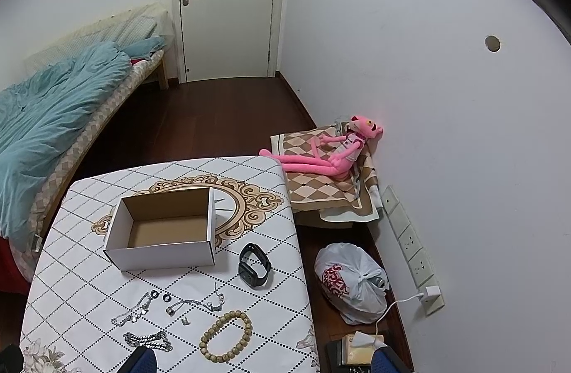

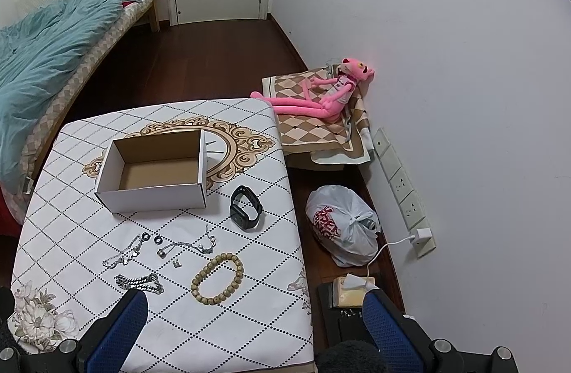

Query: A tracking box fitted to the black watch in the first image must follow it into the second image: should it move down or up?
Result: Up
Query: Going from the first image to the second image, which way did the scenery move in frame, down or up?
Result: Up
